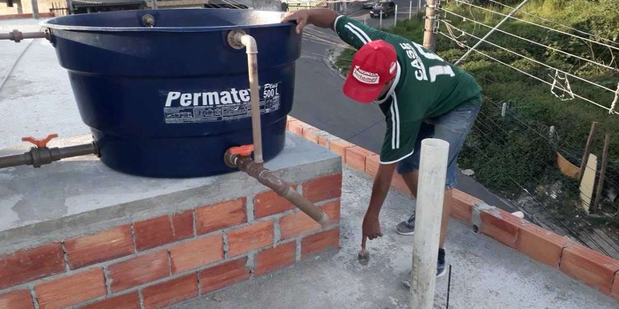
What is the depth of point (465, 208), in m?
2.756
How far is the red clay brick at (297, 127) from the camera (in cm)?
398.2
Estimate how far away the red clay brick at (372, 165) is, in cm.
326.2
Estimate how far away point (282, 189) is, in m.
1.704
